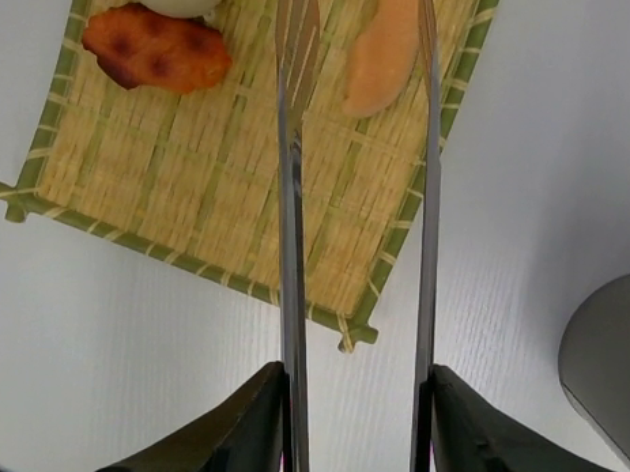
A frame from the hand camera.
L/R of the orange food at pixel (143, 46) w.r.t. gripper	Left.
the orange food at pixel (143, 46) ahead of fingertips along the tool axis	19.3cm.
